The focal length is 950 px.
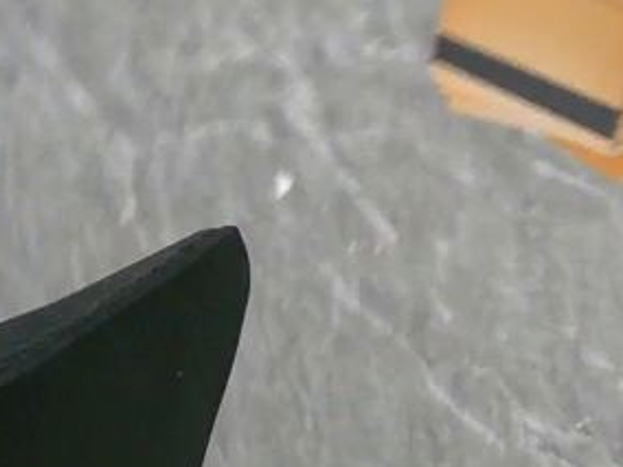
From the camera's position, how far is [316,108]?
17.59 inches

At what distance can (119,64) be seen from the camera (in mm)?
535

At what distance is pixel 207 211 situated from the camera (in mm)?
519

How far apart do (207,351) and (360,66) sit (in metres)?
0.294

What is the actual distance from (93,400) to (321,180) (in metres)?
0.348

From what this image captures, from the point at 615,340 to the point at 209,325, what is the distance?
10.38 inches

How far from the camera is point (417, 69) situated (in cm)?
40.1

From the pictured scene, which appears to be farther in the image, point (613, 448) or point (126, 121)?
point (126, 121)

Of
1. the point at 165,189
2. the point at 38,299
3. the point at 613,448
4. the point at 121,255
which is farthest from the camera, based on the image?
the point at 38,299

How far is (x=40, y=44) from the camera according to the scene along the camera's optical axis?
1.896 feet

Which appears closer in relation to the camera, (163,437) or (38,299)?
(163,437)

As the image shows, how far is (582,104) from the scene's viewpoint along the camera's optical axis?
0.339 metres

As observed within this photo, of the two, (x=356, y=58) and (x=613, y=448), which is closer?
(x=613, y=448)

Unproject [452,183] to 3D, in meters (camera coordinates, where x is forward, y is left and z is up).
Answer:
(0.404, -0.061, 0.021)

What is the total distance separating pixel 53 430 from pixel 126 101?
17.70 inches

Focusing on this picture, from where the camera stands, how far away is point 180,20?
1.620 ft

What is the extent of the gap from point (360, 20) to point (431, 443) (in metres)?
0.199

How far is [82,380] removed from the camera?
0.110m

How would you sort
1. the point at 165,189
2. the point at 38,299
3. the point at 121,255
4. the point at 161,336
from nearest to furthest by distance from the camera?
the point at 161,336
the point at 165,189
the point at 121,255
the point at 38,299

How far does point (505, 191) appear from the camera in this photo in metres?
0.387

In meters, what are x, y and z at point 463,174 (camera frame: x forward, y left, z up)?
(0.399, -0.065, 0.025)

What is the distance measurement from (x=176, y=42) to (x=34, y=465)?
0.418 meters

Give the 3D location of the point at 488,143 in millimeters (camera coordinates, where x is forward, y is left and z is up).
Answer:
(386, -73, 37)
